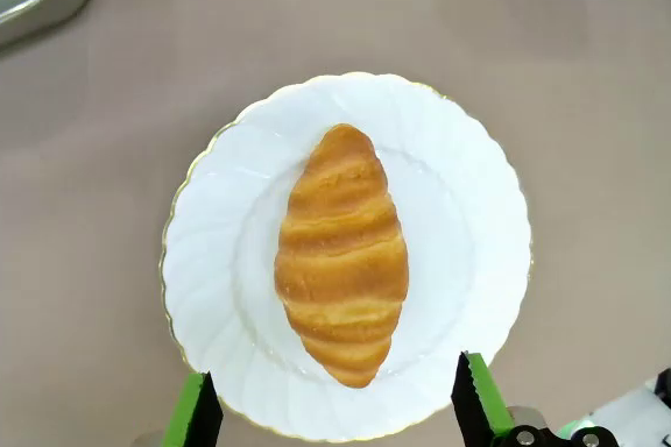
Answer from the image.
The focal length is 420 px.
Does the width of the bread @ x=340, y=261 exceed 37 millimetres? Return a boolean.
True
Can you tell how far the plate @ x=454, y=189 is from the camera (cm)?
23 centimetres.
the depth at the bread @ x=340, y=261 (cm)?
20 centimetres.
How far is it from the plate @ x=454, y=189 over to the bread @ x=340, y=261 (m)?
0.09 metres.
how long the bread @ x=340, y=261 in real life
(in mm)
127 millimetres.
